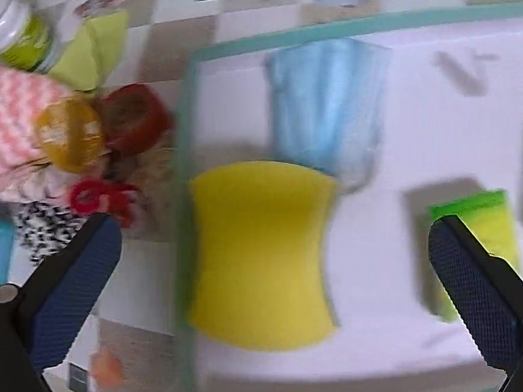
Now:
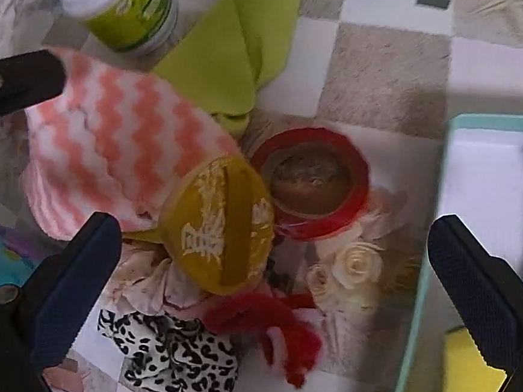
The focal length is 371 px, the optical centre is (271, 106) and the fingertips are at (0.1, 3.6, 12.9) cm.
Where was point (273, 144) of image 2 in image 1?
[107, 100]
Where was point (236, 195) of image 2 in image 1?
[74, 116]
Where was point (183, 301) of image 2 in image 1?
[56, 192]
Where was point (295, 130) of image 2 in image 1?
[119, 89]
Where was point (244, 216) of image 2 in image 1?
[79, 127]
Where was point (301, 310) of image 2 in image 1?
[127, 191]
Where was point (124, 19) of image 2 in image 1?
[24, 49]
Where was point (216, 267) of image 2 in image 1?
[63, 152]
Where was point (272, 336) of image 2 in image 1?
[102, 200]
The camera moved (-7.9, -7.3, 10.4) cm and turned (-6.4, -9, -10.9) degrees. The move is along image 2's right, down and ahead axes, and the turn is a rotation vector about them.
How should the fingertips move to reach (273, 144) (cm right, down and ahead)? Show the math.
Same point in image 1: (107, 100)
Lens distortion: large, but it has little effect on this depth
With the camera's turn undone = (107, 100) rotated by (6.4, 9, 10.9) degrees = (179, 36)
Parallax in y = 36 − 144 = -108 px
Pixels from centre = 36 − 106 = -70 px
Depth = (focal length × move down − pixels from centre × move ahead) / parallax = (371 × (-7.3) − (-70) × 10.4) / (-108) = (-2708.3 − (-728)) / (-108) = -1980.3 / (-108) = 18.3 cm
Right of the camera = (x − centre x) × depth / focal length = (273 − 271) × 18.3 / 371 = 0.1 cm
Down from the camera = (y − centre y) × depth / focal length = (144 − 106) × 18.3 / 371 = 1.9 cm
Offset = (right, down, depth) − fingertips = (0.1, 1.9, 18.3) − (0.1, 3.6, 12.9) = (0.0, -1.7, 5.4) cm
Between the fingers? no
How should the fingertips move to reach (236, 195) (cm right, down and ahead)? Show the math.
Same point in image 1: (74, 116)
Lens distortion: large, but it has little effect on this depth
With the camera's turn undone = (74, 116) rotated by (6.4, 9, 10.9) degrees = (147, 45)
Parallax in y = 45 − 195 = -150 px
Pixels from centre = 45 − 106 = -61 px
Depth = (focal length × move down − pixels from centre × move ahead) / parallax = (371 × (-7.3) − (-61) × 10.4) / (-150) = (-2708.3 − (-634.4)) / (-150) = -2073.9 / (-150) = 13.8 cm
Right of the camera = (x − centre x) × depth / focal length = (236 − 271) × 13.8 / 371 = -1.3 cm
Down from the camera = (y − centre y) × depth / focal length = (195 − 106) × 13.8 / 371 = 3.3 cm
Offset = (right, down, depth) − fingertips = (-1.3, 3.3, 13.8) − (0.1, 3.6, 12.9) = (-1.4, -0.3, 0.9) cm
Between the fingers? maybe
